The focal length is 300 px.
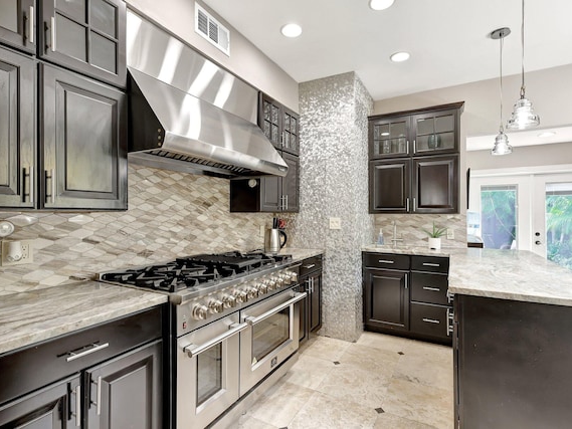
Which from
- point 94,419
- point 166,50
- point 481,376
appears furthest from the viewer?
point 166,50

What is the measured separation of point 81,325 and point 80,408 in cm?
33

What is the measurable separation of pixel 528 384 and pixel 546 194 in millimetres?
4537

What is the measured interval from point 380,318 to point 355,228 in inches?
42.9

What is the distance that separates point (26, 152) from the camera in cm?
122

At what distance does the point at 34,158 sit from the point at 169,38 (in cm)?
121

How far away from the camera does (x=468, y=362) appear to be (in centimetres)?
160

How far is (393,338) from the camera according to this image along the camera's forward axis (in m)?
3.37

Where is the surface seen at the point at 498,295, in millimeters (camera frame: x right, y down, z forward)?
(1049, 403, 1494)

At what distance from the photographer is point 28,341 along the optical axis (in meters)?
1.02

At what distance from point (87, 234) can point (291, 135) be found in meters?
2.21

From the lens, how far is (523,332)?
1487 millimetres

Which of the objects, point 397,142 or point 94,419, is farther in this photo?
point 397,142

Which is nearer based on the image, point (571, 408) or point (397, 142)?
point (571, 408)

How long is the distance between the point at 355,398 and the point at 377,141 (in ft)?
9.19

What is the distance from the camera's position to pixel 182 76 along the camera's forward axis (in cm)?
209

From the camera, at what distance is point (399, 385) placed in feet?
7.97

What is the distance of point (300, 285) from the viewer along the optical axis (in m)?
2.83

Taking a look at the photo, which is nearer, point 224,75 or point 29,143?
point 29,143

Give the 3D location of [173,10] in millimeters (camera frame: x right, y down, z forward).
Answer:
(-753, -1366, 2027)

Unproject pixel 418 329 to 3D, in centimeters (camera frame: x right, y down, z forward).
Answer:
(142, 123, 323)

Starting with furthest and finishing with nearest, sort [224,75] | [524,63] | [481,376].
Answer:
[524,63], [224,75], [481,376]

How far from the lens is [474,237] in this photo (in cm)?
455
